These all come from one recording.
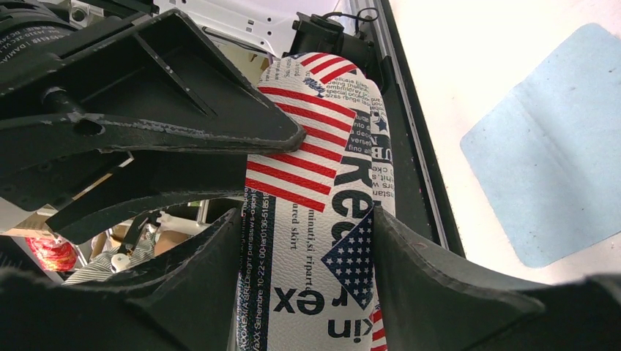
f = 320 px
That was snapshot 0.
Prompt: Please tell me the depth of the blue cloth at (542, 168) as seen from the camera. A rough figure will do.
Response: 9 inches

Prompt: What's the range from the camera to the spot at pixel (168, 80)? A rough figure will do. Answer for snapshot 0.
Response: 5 inches

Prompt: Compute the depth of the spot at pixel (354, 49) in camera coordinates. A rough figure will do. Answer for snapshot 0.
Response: 20 inches

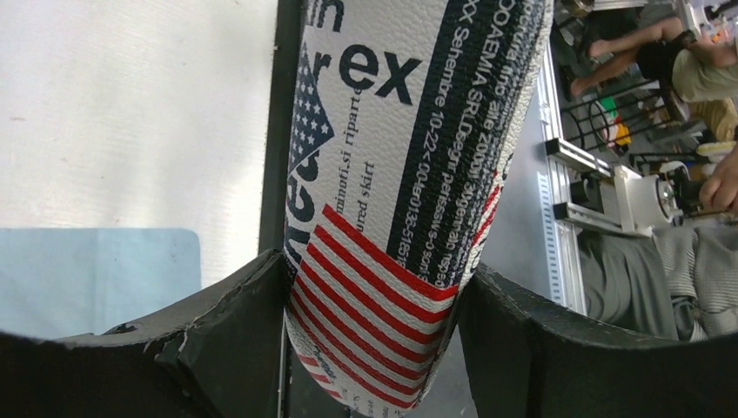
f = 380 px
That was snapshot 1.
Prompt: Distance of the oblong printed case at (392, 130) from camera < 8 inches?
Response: yes

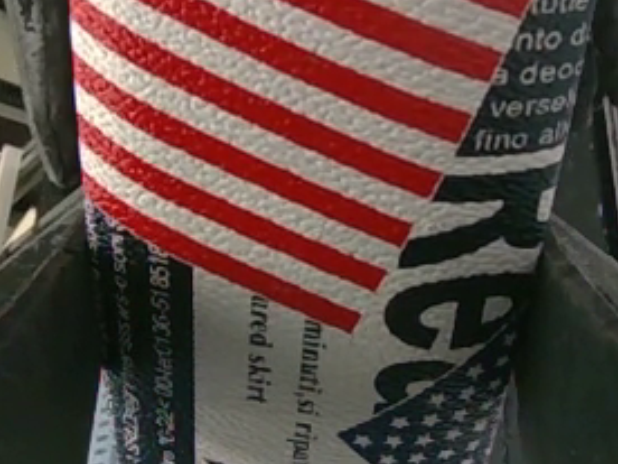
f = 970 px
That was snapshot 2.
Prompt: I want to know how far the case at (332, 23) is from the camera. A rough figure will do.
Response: 4 inches

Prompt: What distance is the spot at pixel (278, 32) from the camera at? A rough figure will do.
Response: 4 inches

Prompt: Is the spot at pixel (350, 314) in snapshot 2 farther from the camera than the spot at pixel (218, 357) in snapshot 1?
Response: yes

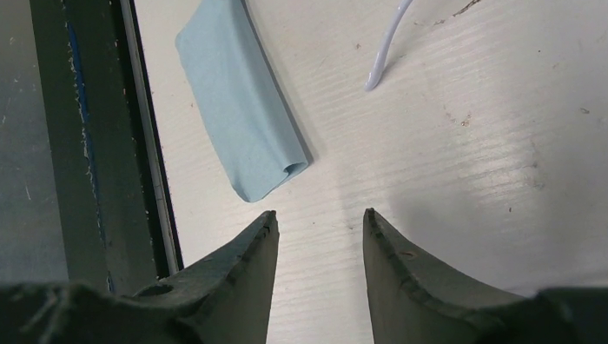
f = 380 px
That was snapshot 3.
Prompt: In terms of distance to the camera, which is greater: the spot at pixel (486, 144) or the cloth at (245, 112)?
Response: the cloth at (245, 112)

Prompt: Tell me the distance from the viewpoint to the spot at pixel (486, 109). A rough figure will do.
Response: 7 inches

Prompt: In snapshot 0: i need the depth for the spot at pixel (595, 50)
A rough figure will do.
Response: 9 inches

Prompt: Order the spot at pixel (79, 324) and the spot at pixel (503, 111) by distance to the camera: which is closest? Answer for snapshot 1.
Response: the spot at pixel (503, 111)

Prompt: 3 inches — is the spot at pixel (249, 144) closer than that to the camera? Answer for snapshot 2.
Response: no

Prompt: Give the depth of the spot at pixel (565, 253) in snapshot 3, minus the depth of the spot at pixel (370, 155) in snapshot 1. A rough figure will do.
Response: 2 inches

